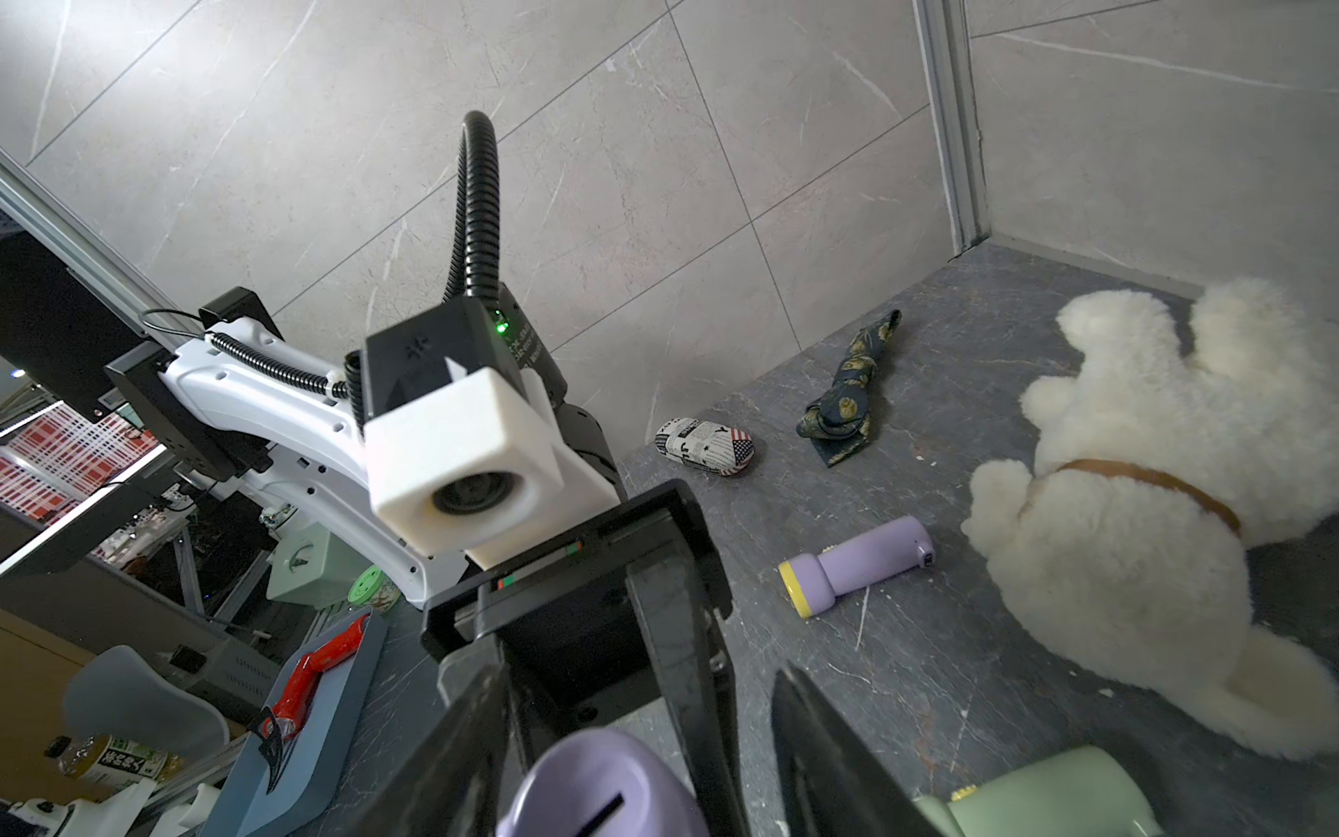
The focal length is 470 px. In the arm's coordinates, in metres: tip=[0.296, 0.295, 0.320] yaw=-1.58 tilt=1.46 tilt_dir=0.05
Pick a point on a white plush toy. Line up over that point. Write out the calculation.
White plush toy: at (1188, 451)
Going straight down, the gripper lands at: (709, 755)
Error right in the image ≈ 0.242 m
Error up in the image ≈ 0.164 m
Image right, in the arm's axes = (cos(yaw), sin(yaw)) = (cos(-1.58), sin(-1.58)) = (-0.009, -1.000)
Image up, in the arm's axes = (-sin(yaw), cos(yaw)) = (1.000, -0.009)
Move = error right * image right + error up * image up = 0.242 * (-0.009, -1.000) + 0.164 * (1.000, -0.009) = (0.162, -0.243) m
New position = tip + move = (0.296, 0.295) + (0.162, -0.243) = (0.458, 0.052) m
Length of the move = sqrt(0.162^2 + (-0.243)^2) = 0.292 m
Lined up already (within 0.02 m)? 0.292 >= 0.02, so no
